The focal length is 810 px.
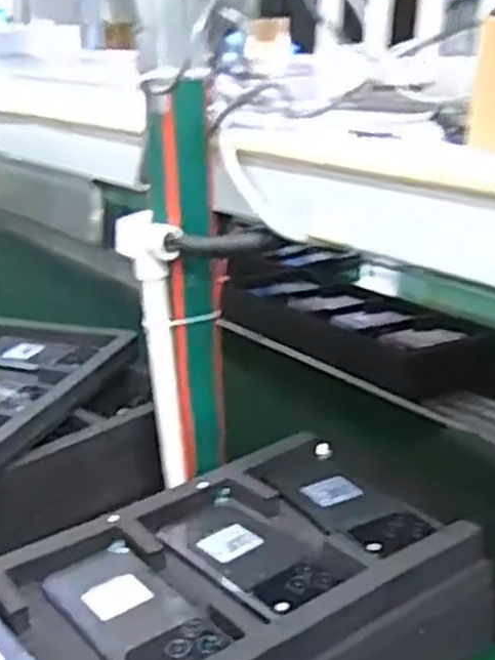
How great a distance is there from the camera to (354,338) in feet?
4.178

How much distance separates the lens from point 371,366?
1.261 m

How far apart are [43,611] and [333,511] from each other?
250mm

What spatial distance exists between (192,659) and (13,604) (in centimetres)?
14.2

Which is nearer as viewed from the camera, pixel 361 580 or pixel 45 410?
pixel 361 580

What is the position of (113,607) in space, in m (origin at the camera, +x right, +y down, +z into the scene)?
(-0.098, 0.201, 0.556)

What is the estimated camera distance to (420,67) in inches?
31.95

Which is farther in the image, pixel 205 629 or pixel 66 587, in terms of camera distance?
pixel 66 587

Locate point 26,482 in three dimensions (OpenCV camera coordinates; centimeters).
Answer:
(-21.0, 14.5, 74.1)

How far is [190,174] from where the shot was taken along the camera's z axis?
0.704 m

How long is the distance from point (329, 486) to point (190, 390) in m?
0.159

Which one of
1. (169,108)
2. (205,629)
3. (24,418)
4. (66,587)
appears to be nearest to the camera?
(205,629)

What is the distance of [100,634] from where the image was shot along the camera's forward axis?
530mm

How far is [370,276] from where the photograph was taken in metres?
1.901

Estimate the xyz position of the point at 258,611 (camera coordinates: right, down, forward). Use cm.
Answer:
(0.8, 19.8, 54.3)

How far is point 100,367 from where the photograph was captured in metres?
0.887

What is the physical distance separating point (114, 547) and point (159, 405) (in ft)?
0.543

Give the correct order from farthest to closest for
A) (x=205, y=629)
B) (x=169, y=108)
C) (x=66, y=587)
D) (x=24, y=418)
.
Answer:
(x=24, y=418) → (x=169, y=108) → (x=66, y=587) → (x=205, y=629)

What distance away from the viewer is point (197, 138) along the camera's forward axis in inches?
27.53

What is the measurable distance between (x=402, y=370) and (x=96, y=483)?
1.997ft

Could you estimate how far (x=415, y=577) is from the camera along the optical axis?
58.4cm

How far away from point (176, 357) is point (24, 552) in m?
0.231

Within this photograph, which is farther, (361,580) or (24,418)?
(24,418)
